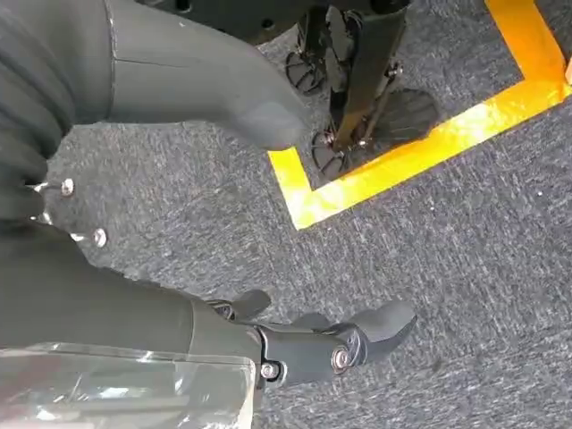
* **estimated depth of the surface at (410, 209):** 671 mm.
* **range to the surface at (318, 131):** 750 mm.
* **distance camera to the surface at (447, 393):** 613 mm.
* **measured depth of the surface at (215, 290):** 851 mm.
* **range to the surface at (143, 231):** 966 mm.
